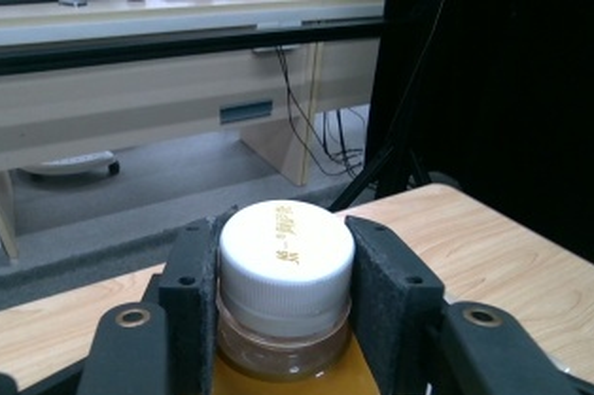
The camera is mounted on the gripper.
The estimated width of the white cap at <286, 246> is 28 millimeters.
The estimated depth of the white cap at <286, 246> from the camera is 92 millimeters.
